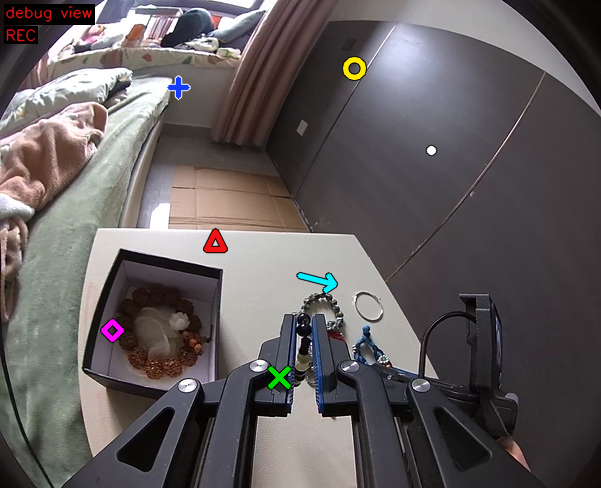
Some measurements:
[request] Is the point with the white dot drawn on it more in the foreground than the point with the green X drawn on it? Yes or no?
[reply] no
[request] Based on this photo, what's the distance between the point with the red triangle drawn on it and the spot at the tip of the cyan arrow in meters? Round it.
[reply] 0.18
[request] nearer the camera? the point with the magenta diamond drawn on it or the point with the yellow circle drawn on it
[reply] point with the magenta diamond drawn on it
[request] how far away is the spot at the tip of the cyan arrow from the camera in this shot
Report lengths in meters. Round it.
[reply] 0.33
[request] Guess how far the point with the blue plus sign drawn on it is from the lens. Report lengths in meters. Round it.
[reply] 1.01
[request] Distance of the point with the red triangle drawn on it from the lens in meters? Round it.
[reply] 0.29
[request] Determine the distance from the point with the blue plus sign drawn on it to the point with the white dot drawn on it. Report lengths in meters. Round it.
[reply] 1.49
